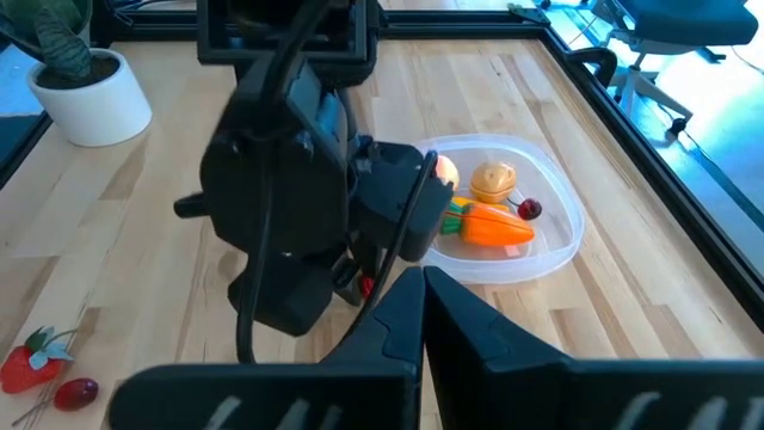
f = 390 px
1. If you want to line up with the small red cherry near (78, 392), is it a left or a right move?
left
2. How much should the claw move across and up or down to aim at the strawberry near (32, 364)?
26.2 cm to the left, 13.7 cm down
3. How far does the arm still need to advance before the fingertips are even with the small red cherry near (78, 392)?
roughly 11.8 cm
4. What is the vertical displacement of the small red cherry near (78, 392) from the gripper axis in the tool frame?
15.8 cm down
5. Would moving the gripper 24 cm in its pointing direction leave it still before the strawberry near (32, 364)? True or false?
false
